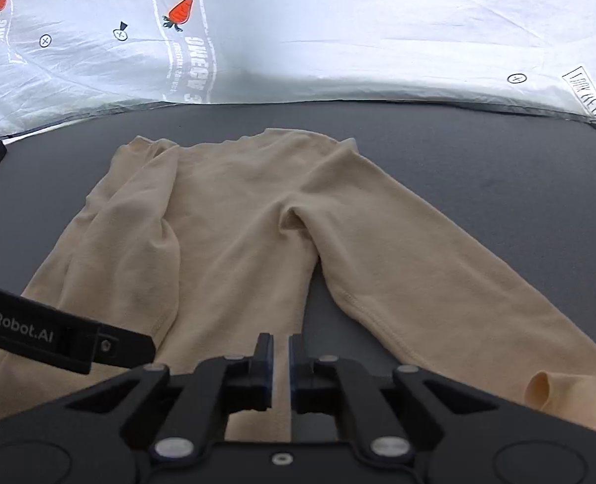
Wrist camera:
Which of the spot at pixel (99,398) and the cuff @ (544,390) is at the greater distance from the camera?

The cuff @ (544,390) is more distant.

Can you tell if the spot at pixel (105,351) is more than 5.5cm away from the camera? Write 1 for yes and 0 for no.

1

the depth at the silver reflective sheet @ (277,32)?

Its depth is about 42.5cm.

